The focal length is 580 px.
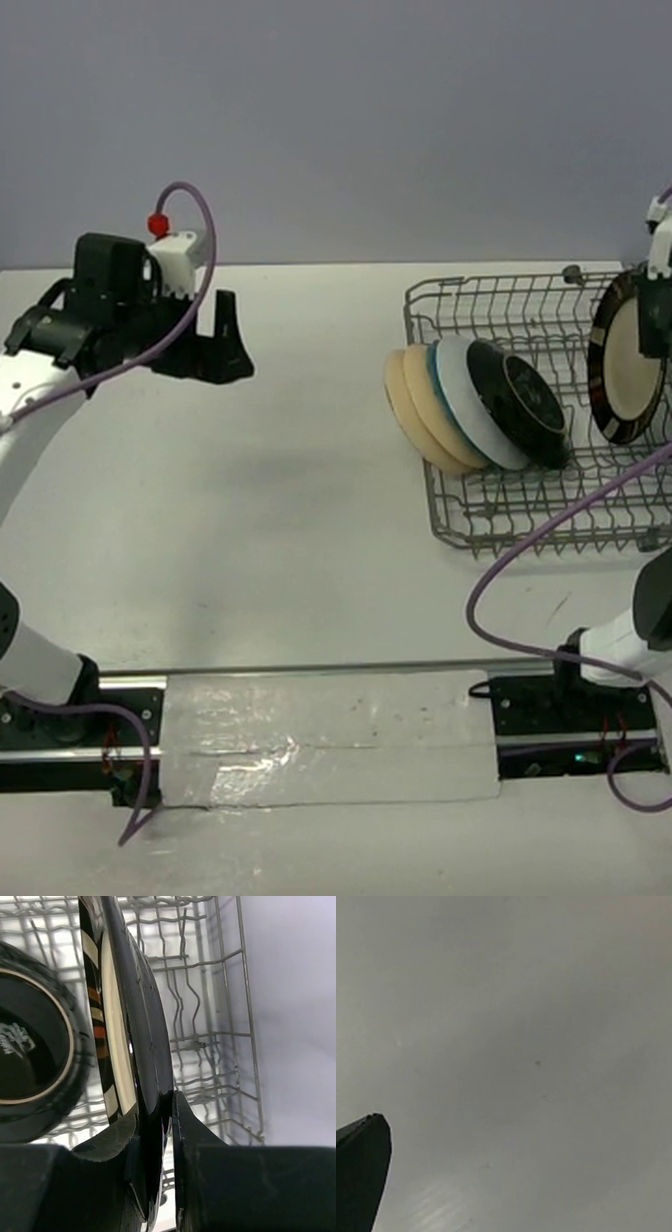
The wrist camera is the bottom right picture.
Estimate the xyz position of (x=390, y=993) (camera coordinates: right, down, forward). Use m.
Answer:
(-0.069, -0.043, 0.364)

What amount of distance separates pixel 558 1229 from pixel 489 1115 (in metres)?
0.09

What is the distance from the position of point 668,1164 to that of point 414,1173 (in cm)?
17.9

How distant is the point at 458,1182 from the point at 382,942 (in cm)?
15.9

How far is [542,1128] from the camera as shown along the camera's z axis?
38.7cm

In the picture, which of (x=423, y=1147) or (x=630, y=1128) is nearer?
(x=423, y=1147)

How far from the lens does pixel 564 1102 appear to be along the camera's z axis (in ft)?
1.28

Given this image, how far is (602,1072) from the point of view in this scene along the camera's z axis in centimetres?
39.5

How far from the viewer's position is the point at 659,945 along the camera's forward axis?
1.313 ft

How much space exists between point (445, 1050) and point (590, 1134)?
114 millimetres

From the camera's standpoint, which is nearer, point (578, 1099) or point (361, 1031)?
point (361, 1031)

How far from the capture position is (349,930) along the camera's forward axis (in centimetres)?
35.8

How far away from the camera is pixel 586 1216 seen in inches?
15.60

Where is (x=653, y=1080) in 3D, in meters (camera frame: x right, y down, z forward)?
(0.107, 0.012, 0.403)

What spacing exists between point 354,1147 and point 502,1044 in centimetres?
25.2

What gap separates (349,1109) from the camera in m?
0.36

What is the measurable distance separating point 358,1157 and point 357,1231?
0.054 feet

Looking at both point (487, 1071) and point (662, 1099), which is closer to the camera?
point (487, 1071)

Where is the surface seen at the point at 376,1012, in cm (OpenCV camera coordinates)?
(-7.7, -3.1, 36.3)

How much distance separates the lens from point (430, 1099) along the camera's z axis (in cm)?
37.1

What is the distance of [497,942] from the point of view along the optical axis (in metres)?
0.38
